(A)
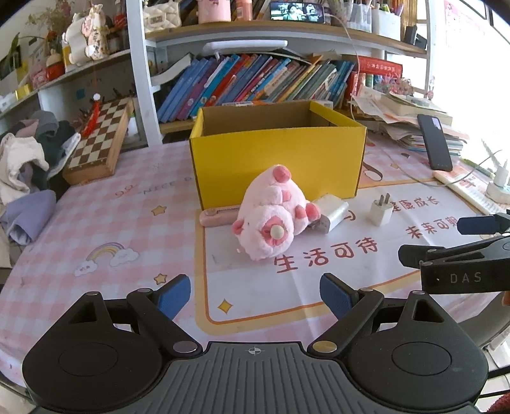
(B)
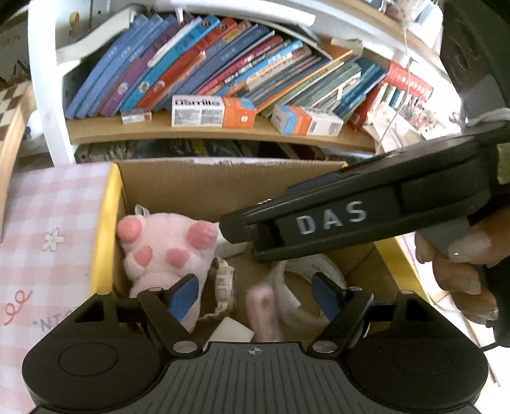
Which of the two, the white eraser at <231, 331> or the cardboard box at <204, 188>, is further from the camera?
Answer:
The cardboard box
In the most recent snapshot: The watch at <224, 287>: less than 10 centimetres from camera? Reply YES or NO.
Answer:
NO
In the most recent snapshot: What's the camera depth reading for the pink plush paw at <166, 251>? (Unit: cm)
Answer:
16.1 centimetres
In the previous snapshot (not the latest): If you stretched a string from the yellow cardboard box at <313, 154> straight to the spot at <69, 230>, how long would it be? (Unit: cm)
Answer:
41.3 centimetres
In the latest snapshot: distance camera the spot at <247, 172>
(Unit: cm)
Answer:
21.9 centimetres
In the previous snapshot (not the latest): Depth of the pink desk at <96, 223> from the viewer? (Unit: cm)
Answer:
33.2 centimetres
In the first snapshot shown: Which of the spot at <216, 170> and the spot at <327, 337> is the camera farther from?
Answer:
The spot at <216, 170>
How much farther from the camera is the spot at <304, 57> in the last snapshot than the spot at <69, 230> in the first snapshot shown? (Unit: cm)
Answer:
4.9 centimetres
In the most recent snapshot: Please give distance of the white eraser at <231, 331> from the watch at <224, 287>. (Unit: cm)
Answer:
4.0 centimetres
